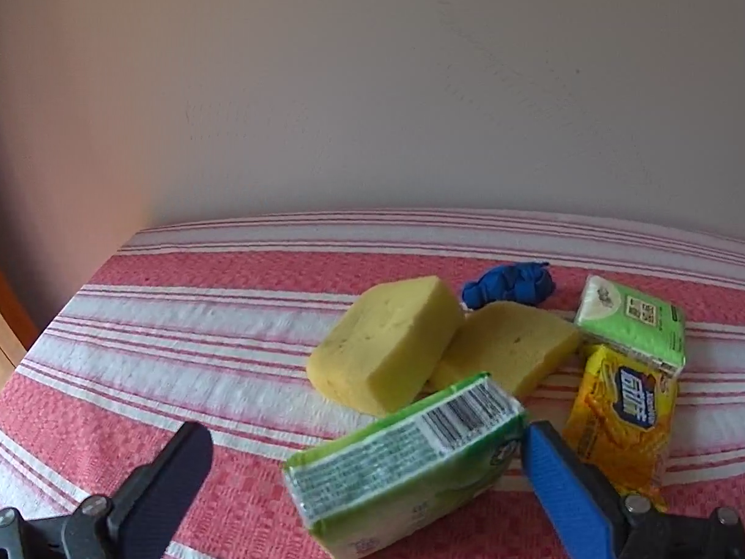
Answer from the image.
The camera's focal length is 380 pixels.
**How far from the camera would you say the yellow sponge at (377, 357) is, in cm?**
13.9 cm from the camera.

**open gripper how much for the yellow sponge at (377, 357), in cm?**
Somewhere near 6.7 cm.

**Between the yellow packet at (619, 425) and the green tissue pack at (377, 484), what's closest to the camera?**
the green tissue pack

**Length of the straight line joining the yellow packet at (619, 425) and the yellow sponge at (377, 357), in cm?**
approx 10.1 cm

